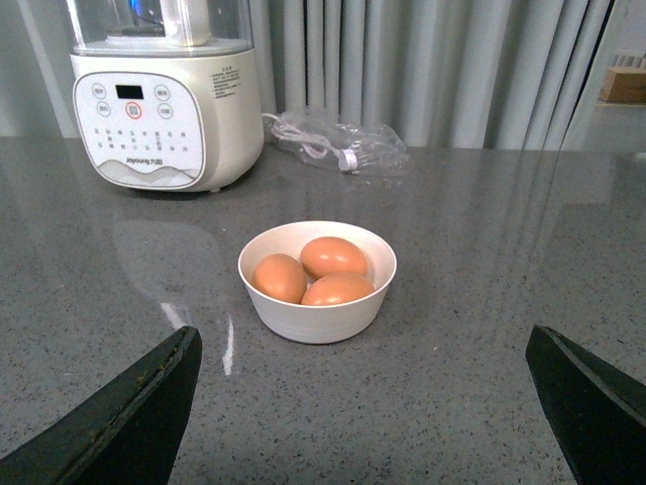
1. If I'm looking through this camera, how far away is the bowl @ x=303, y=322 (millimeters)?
265 mm
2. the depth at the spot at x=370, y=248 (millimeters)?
330 mm
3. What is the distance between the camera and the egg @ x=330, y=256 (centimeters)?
32.3 cm
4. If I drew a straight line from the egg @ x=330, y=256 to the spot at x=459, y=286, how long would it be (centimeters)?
12.0 cm
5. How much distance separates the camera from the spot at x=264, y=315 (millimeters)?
284 mm
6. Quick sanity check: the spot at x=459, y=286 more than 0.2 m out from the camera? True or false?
True
